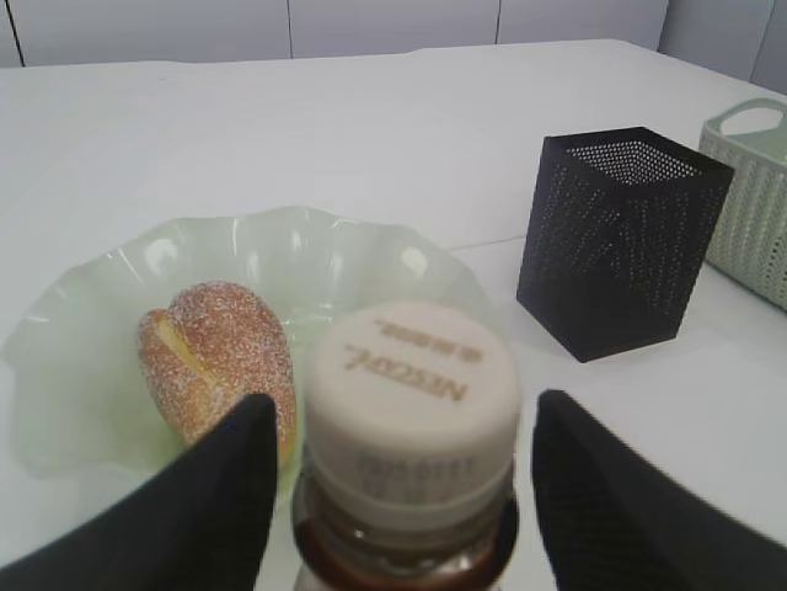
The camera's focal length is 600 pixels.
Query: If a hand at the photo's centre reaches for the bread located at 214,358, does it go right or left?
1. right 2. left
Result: 2
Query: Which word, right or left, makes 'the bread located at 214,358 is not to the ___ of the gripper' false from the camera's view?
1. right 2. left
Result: 2
